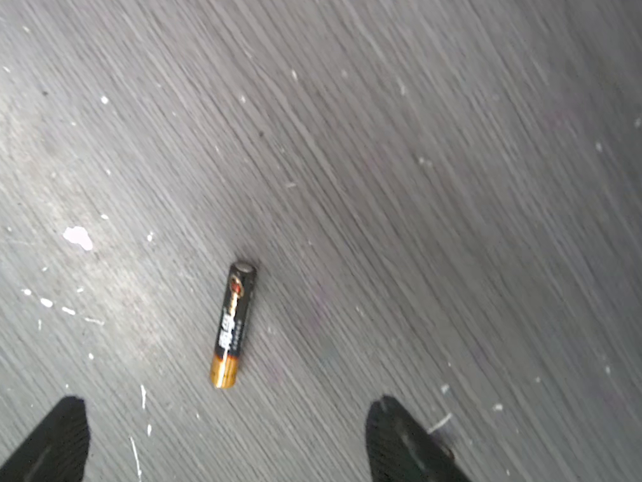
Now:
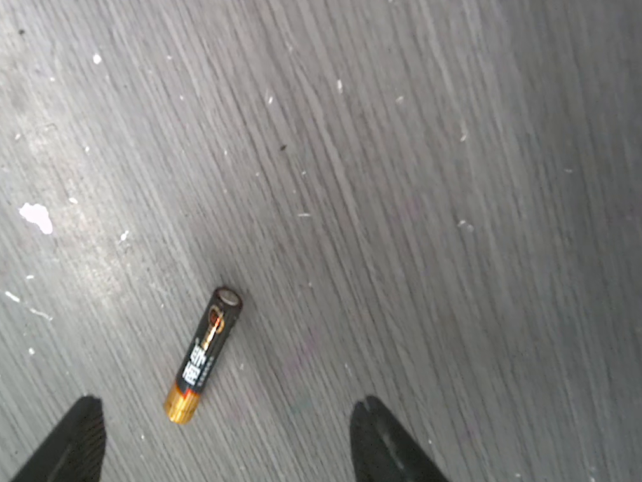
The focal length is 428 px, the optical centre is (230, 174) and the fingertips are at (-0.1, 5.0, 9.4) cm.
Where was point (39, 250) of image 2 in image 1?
[84, 265]
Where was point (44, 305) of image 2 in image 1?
[95, 312]
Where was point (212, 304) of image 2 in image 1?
[231, 275]
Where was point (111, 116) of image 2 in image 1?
[122, 141]
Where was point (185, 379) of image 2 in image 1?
[221, 346]
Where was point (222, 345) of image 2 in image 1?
[246, 309]
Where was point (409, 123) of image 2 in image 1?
[356, 90]
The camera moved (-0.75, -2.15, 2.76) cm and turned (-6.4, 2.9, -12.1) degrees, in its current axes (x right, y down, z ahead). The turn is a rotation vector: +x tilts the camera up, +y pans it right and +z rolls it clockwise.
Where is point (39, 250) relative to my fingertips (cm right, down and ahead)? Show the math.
Match in image 1: (84, 265)
Lens distortion: small
With the camera's turn undone = (84, 265) rotated by (6.4, -2.9, 12.1) degrees = (51, 183)
Disparity in y = 183 − 250 = -67 px
Pixels from centre = 183 − 174 = 9 px
Depth = (focal length × move down − pixels from centre × move ahead) / disparity = (428 × (-2.15) − 9 × 2.76) / (-67) = (-920.2 − 24.84) / (-67) = -945.04 / (-67) = 14.1 cm
Right of the camera ≈ -6.3 cm
Down from the camera ≈ 2.3 cm
Offset = (right, down, depth) − fingertips = (-6.3, 2.3, 14.1) − (-0.1, 5.0, 9.4) = (-6.2, -2.7, 4.7) cm
Between the fingers? no
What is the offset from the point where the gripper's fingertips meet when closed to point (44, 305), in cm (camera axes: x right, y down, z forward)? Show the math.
Match in image 1: (95, 312)
Lens distortion: small
With the camera's turn undone = (95, 312) rotated by (6.4, -2.9, 12.1) degrees = (54, 230)
Disparity in y = 230 − 305 = -75 px
Pixels from centre = 230 − 174 = 56 px
Depth = (focal length × move down − pixels from centre × move ahead) / disparity = (428 × (-2.15) − 56 × 2.76) / (-75) = (-920.2 − 154.56) / (-75) = -1074.76 / (-75) = 14.3 cm
Right of the camera ≈ -6.2 cm
Down from the camera ≈ 4.1 cm
Offset = (right, down, depth) − fingertips = (-6.2, 4.1, 14.3) − (-0.1, 5.0, 9.4) = (-6.1, -0.9, 4.9) cm
Between the fingers? no
